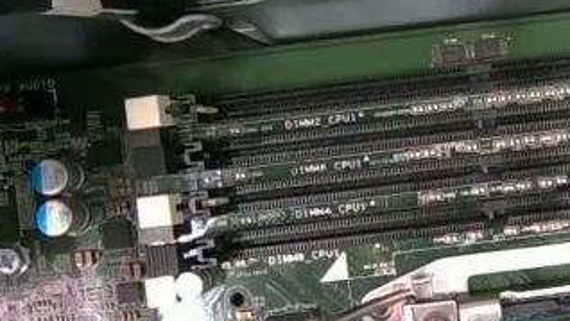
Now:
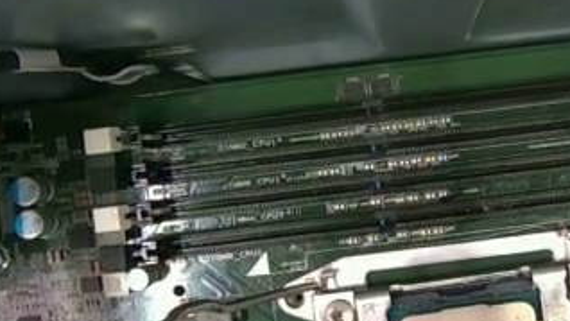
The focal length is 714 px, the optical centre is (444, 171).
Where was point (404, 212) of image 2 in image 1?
[515, 203]
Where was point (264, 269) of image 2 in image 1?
[342, 274]
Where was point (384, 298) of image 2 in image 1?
[493, 308]
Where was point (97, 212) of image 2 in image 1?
[142, 202]
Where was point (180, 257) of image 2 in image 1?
[239, 258]
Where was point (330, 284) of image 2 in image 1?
[425, 291]
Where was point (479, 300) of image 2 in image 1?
out of view
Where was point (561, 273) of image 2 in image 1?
out of view
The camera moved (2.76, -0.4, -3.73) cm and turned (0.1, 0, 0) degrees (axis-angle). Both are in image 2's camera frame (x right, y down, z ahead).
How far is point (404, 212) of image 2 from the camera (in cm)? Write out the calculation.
Match in image 1: (515, 203)
Lens distortion: small
With the camera's turn undone = (515, 203) rotated by (-0.1, 0, 0) degrees = (515, 204)
Parallax in x = 515 − 404 = 111 px
Pixels from centre = 515 − 444 = 71 px
Depth = (focal length × move right − pixels from centre × move ahead) ÷ parallax = (714 × 2.76 − 71 × (-3.73)) ÷ 111 = (1970.64 − (-264.83)) ÷ 111 = 2235.47 ÷ 111 = 20.1 cm
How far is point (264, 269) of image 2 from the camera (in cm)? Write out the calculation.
Match in image 1: (342, 274)
Lens distortion: small
With the camera's turn undone = (342, 274) rotated by (-0.1, 0, 0) degrees = (342, 275)
Parallax in x = 342 − 264 = 78 px
Pixels from centre = 342 − 444 = -102 px
Depth = (focal length × move right − pixels from centre × move ahead) ÷ parallax = (714 × 2.76 − (-102) × (-3.73)) ÷ 78 = (1970.64 − 380.46) ÷ 78 = 1590.18 ÷ 78 = 20.4 cm
